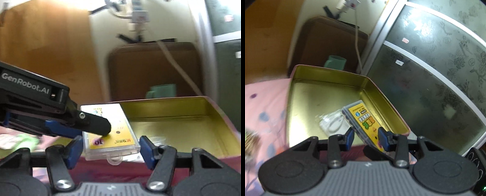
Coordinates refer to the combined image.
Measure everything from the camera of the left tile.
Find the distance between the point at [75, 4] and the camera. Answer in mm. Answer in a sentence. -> From where the picture was taken, the point at [75, 4] is about 497 millimetres away.
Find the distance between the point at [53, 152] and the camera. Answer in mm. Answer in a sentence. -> From where the picture was taken, the point at [53, 152] is about 81 millimetres away.
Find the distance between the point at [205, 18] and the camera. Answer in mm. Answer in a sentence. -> From where the picture was taken, the point at [205, 18] is about 455 millimetres away.
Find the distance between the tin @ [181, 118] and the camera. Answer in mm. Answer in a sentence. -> From where the picture was taken, the tin @ [181, 118] is about 439 millimetres away.
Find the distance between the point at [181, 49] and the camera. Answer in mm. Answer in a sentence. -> From where the picture was taken, the point at [181, 49] is about 535 millimetres away.
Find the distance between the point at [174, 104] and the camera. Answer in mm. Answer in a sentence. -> From where the picture was taken, the point at [174, 104] is about 440 millimetres away.
